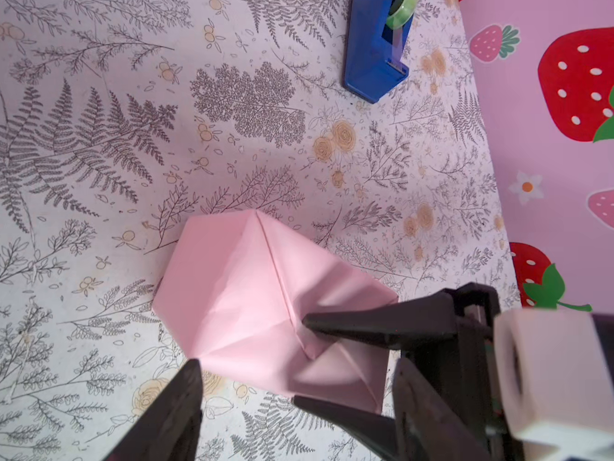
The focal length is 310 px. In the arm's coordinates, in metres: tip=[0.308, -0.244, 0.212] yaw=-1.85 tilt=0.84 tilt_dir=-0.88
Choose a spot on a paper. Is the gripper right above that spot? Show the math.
Paper: pixel (239, 290)
Going straight down, the gripper lands at: (219, 335)
Offset right in the image ≈ 0.009 m
Offset up in the image ≈ 0.018 m
Image right, in the arm's axes = (cos(yaw), sin(yaw)) = (cos(-1.85), sin(-1.85)) = (-0.276, -0.961)
Image up, in the arm's axes = (-sin(yaw), cos(yaw)) = (0.961, -0.276)
Move = offset right × image right + offset up × image up = 0.009 × (-0.276, -0.961) + 0.018 × (0.961, -0.276) = (0.015, -0.014) m
Goal = tip + move = (0.308, -0.244) + (0.015, -0.014) = (0.323, -0.258) m
Length of the move = √(0.015² + (-0.014)²) = 0.021 m
Lined up (within 0.02 m)? 0.021 ≥ 0.02, so no
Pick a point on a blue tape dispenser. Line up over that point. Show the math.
Blue tape dispenser: pixel (380, 26)
Going straight down, the gripper lands at: (219, 335)
Offset right in the image ≈ 0.209 m
Offset up in the image ≈ 0.297 m
Image right, in the arm's axes = (cos(yaw), sin(yaw)) = (cos(-1.85), sin(-1.85)) = (-0.276, -0.961)
Image up, in the arm's axes = (-sin(yaw), cos(yaw)) = (0.961, -0.276)
Move = offset right × image right + offset up × image up = 0.209 × (-0.276, -0.961) + 0.297 × (0.961, -0.276) = (0.228, -0.283) m
Goal = tip + move = (0.308, -0.244) + (0.228, -0.283) = (0.536, -0.527) m
Length of the move = √(0.228² + (-0.283)²) = 0.363 m
Lined up to begin with (within 0.02 m)? 0.363 ≥ 0.02, so no
